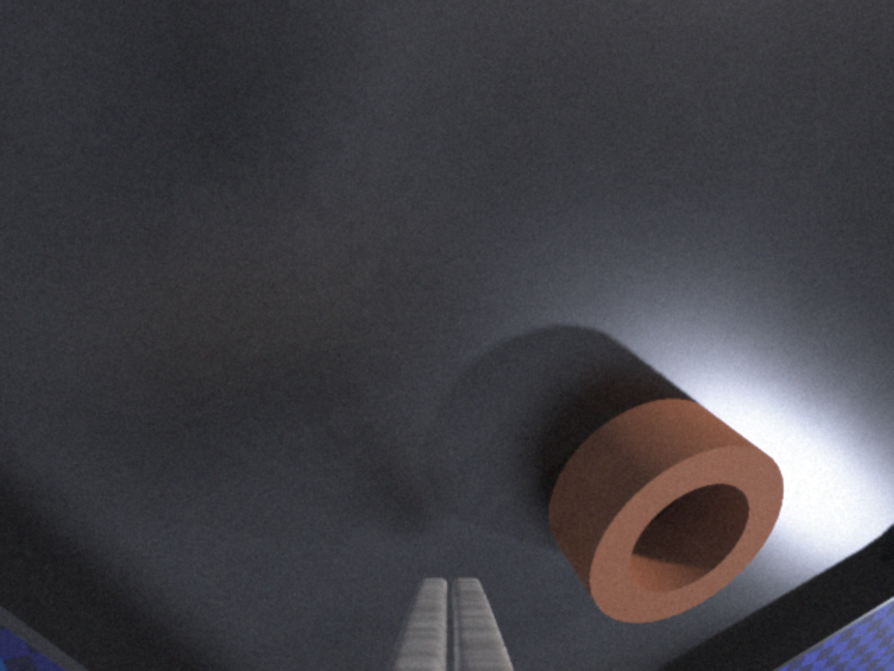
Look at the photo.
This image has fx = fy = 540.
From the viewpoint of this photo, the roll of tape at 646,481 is 110 millimeters away.
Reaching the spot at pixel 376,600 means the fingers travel 17 millimeters to the left, 10 millimeters down and 8 millimeters forward.
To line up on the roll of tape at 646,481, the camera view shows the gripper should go up.
